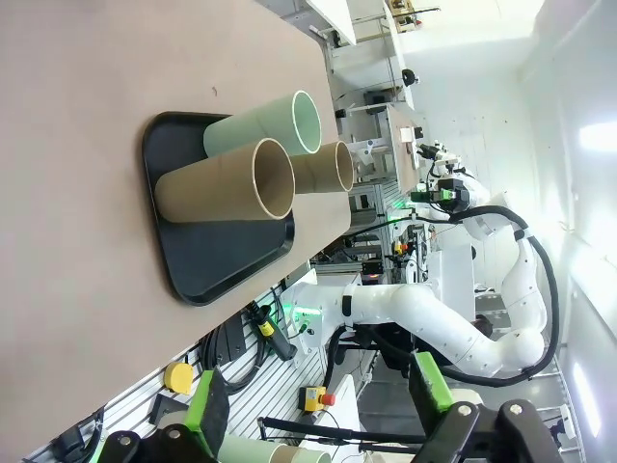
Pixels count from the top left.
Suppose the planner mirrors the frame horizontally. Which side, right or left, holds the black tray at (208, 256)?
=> Right
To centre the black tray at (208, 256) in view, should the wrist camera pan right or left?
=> Left
